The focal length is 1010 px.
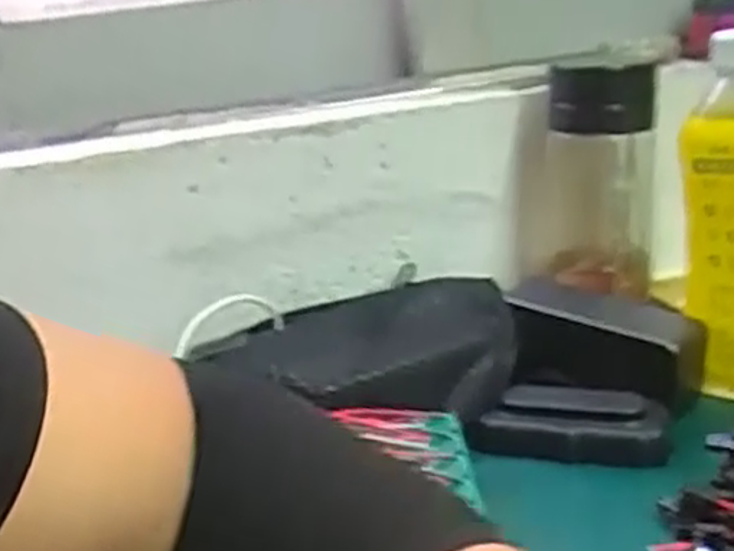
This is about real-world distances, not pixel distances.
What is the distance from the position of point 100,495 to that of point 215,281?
44.5cm

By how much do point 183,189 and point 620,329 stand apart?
0.303 metres

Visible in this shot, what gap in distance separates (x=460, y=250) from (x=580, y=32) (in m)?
0.224

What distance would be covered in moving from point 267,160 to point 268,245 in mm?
63

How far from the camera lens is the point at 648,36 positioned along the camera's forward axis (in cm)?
77.8

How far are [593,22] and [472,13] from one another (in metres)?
0.102

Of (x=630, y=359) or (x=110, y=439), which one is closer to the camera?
(x=110, y=439)

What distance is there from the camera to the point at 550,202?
2.355 feet

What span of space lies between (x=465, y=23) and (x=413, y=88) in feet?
0.526

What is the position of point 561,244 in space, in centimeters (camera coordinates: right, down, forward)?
(14.3, -2.3, 74.3)

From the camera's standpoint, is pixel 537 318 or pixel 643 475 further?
pixel 537 318

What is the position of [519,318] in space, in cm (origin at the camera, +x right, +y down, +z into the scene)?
(9.9, 2.7, 65.4)

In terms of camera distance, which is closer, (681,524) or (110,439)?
(110,439)

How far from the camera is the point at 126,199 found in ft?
2.231

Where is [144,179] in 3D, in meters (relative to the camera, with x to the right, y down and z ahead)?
(-0.148, -0.064, 0.673)

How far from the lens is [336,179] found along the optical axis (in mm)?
724

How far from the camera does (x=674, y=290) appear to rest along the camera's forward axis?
793 millimetres

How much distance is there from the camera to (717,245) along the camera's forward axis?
1.952ft

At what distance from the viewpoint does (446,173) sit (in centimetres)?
72.8

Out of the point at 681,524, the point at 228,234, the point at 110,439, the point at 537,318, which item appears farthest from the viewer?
the point at 228,234

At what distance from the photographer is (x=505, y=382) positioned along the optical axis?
621 millimetres

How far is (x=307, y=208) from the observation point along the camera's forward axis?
0.723 m

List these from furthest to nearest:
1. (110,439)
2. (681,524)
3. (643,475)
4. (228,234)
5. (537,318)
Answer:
(228,234)
(537,318)
(643,475)
(681,524)
(110,439)
